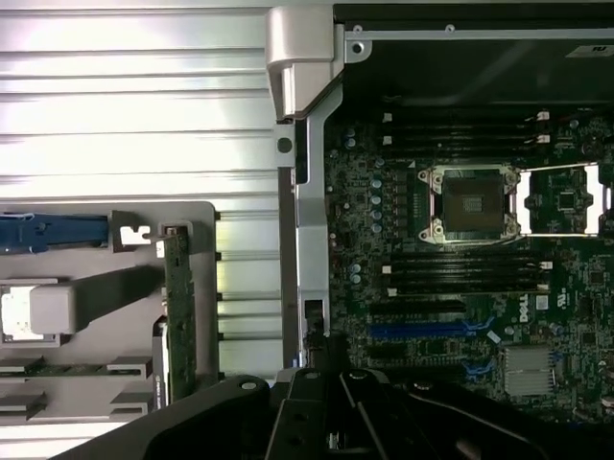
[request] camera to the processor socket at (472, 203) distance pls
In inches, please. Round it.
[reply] approximately 14in
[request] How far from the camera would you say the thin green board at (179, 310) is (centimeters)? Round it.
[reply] approximately 31cm
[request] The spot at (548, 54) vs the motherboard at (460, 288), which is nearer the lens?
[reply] the spot at (548, 54)
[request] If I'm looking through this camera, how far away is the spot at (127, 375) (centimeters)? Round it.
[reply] approximately 34cm
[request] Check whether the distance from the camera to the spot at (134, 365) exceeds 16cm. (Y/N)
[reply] Y
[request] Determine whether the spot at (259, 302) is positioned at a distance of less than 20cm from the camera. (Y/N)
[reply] N
